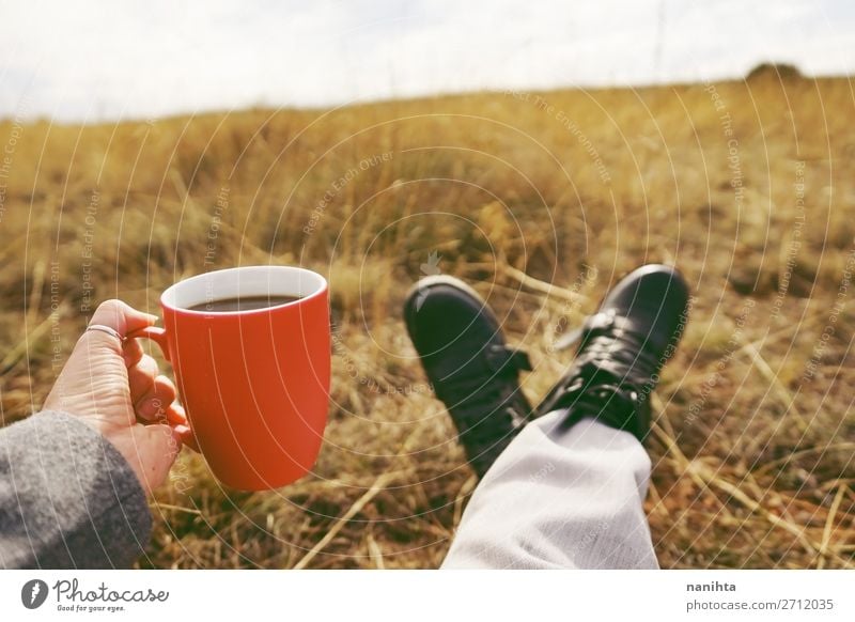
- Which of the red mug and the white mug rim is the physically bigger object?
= red mug
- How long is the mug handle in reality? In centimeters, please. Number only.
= 7.2
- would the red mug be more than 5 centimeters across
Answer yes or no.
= Yes
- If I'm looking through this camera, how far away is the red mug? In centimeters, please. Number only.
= 47.7
